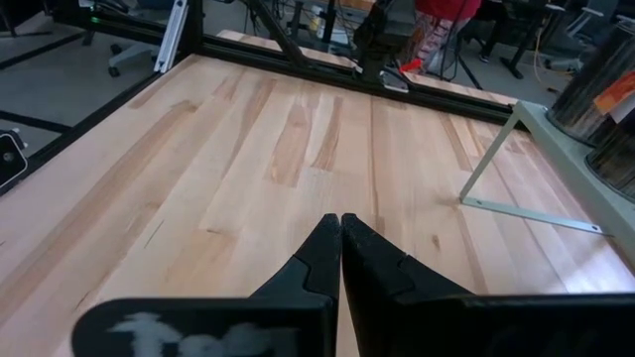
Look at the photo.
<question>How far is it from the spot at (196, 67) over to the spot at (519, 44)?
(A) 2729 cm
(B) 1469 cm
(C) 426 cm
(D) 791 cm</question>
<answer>(C)</answer>
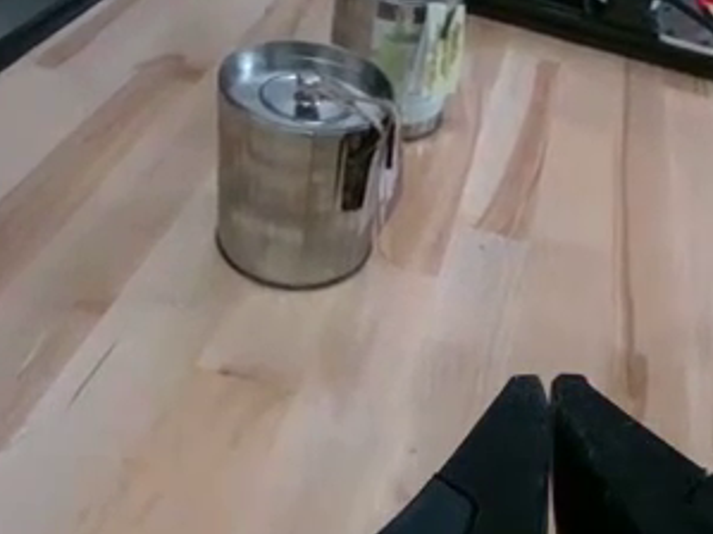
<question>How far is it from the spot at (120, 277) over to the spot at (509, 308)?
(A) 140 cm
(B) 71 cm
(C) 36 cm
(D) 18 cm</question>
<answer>(D)</answer>
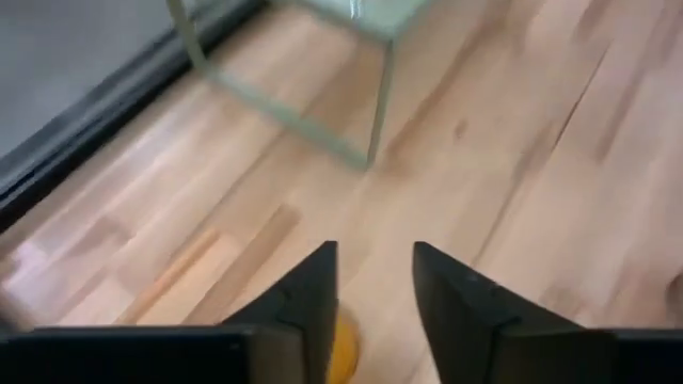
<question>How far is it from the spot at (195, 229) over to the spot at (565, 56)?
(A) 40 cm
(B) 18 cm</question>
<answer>(A)</answer>
